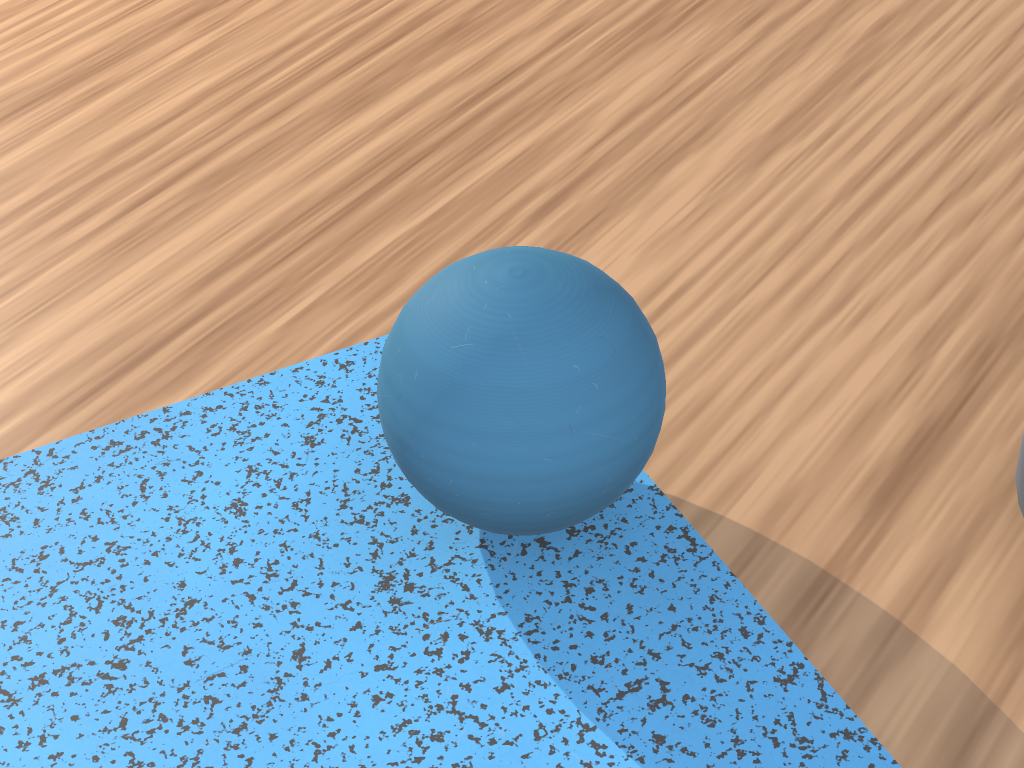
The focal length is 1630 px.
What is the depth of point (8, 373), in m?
0.380
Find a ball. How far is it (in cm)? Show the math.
Pixel: (521, 390)
Edge pixels: (419, 492), (623, 289)
Size in the image = √((623 - 419)² + (492 - 289)²) = 288 px
True size ≈ 5.5 cm
Distance from the camera = focal length × true size / size in the image = 1630 × 5.5 / 288 = 31.1 cm
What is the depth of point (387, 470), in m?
0.347
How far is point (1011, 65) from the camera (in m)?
0.477
